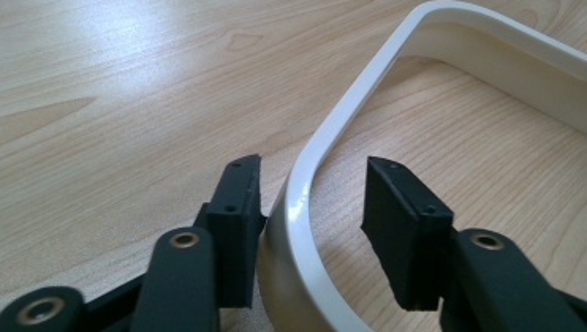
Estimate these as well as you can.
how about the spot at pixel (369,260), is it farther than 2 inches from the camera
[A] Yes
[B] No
A

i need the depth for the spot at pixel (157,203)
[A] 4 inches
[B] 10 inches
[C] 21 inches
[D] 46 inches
A

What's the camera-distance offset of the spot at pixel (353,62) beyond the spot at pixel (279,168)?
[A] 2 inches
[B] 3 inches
A

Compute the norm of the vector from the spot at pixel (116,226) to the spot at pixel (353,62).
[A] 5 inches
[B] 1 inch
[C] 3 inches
A

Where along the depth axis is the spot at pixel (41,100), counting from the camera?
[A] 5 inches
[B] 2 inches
A

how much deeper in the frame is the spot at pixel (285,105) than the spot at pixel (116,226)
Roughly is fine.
2 inches

